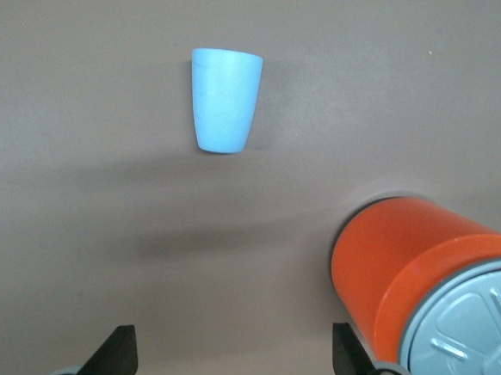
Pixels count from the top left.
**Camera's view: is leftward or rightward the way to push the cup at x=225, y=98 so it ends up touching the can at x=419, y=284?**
Rightward

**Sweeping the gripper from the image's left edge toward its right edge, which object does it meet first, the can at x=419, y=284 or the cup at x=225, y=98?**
The cup

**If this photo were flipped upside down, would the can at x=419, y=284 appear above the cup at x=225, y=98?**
Yes

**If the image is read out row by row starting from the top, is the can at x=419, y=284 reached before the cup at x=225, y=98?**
No

